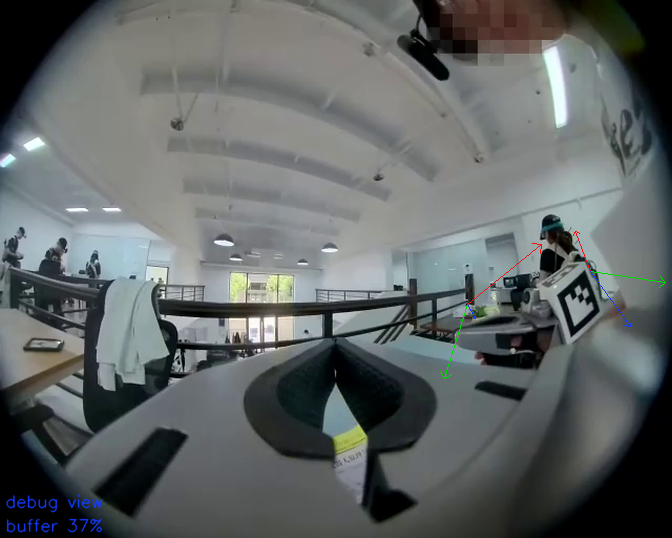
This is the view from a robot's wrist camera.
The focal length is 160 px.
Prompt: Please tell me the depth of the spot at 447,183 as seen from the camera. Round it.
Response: 10 feet

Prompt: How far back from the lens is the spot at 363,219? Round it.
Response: 17 feet

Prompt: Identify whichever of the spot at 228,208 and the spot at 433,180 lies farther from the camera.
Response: the spot at 228,208

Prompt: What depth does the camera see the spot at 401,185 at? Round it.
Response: 12 feet

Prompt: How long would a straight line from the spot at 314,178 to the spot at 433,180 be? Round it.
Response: 9 feet

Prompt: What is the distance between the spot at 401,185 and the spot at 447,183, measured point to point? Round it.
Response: 4 feet

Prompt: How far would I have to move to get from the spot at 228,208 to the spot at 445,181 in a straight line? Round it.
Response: 19 feet

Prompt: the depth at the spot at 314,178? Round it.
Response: 12 feet

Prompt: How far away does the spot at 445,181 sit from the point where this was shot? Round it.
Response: 10 feet

